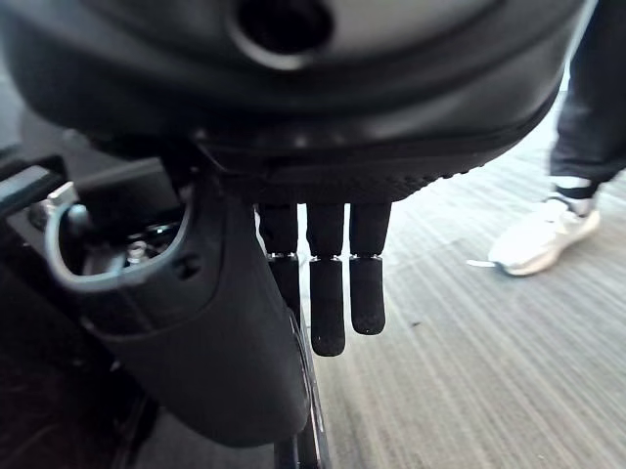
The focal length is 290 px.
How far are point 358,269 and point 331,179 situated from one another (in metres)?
0.08

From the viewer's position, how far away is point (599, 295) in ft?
1.71

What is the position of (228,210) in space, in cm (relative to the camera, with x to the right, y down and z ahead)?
(-1.8, -0.7, 6.2)

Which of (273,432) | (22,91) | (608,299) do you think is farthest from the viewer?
(608,299)

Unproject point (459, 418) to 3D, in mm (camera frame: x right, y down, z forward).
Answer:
(241, 286, 483)

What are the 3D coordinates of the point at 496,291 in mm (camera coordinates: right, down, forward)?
(381, 98, 611)

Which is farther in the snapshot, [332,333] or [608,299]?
[608,299]

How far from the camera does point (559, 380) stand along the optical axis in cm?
45.9

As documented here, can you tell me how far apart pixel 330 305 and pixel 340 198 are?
2.72 inches

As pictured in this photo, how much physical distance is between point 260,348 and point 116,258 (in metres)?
0.04

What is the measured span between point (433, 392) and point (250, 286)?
0.57m

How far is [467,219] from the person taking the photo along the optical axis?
80.3 centimetres

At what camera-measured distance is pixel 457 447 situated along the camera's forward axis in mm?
458

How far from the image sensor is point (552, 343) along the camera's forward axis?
1.645ft

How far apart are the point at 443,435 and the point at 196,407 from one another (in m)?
0.55

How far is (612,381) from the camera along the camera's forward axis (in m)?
0.43

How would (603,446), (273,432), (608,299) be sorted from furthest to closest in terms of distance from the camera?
(608,299)
(603,446)
(273,432)

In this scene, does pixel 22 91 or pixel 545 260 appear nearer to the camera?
pixel 22 91

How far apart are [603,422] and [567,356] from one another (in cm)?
10.2

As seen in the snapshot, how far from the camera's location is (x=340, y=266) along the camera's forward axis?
5.57 inches

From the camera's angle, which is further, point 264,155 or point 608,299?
point 608,299

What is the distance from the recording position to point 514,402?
0.47 metres

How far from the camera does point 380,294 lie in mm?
143
